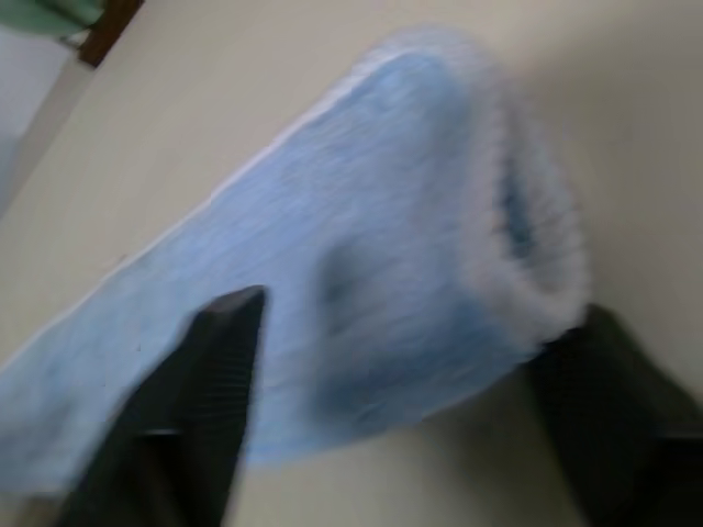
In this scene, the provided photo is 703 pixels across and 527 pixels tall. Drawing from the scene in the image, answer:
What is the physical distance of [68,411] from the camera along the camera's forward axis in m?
0.23

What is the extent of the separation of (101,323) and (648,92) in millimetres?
256

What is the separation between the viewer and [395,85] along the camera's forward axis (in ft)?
0.40

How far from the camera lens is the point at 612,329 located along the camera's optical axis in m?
0.07

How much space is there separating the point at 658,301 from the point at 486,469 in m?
0.04

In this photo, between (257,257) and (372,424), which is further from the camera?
(257,257)

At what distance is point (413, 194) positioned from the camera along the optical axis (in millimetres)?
110

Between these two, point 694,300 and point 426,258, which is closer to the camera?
point 694,300

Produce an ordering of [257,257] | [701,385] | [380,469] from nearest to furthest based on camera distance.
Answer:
[701,385] → [380,469] → [257,257]

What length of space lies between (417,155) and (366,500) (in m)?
0.09

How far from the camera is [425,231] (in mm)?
104

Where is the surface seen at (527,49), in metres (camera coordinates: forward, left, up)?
(0.106, -0.045, 0.052)

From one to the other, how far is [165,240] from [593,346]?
0.629 feet

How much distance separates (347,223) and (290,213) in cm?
2.7

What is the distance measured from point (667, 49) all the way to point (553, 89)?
0.83 inches

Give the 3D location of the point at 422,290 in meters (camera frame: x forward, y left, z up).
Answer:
(0.097, -0.017, -0.006)

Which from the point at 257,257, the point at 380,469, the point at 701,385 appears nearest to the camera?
the point at 701,385

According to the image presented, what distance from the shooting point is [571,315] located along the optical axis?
0.07m

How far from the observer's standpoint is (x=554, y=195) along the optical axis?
0.274 feet

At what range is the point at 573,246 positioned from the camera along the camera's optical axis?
0.08m

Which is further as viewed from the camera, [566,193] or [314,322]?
[314,322]

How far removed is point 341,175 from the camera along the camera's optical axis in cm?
12.9

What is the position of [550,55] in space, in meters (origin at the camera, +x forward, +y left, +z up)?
(0.101, -0.048, 0.049)
